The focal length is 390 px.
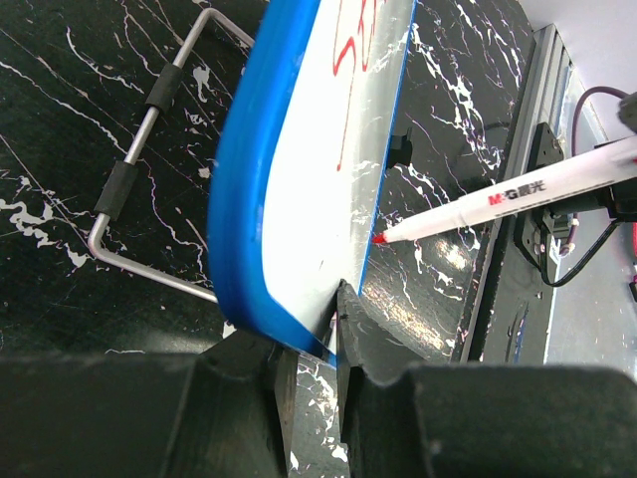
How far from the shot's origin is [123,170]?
18.3cm

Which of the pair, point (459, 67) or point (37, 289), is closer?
point (37, 289)

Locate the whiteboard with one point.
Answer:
(298, 199)

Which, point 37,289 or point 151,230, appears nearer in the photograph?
point 37,289

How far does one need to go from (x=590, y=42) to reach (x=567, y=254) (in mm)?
354

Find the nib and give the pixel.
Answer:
(380, 239)

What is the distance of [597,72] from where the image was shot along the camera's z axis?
0.64m

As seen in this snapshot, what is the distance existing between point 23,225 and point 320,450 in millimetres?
201

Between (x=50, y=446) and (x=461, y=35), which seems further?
(x=461, y=35)

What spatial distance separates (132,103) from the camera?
19.4 centimetres

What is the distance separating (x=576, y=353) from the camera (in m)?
0.50

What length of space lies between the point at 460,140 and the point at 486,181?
0.06 meters

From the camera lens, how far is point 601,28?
1.918ft

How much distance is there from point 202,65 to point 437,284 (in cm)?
24.6

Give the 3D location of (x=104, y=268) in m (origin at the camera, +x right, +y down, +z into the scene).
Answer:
(-0.099, 0.012, 0.177)

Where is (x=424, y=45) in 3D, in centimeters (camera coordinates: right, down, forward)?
(9.9, -18.8, 36.6)

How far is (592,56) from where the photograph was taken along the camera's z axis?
2.040 feet

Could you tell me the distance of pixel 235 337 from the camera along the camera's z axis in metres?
0.10

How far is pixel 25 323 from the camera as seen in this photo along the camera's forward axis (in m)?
0.16
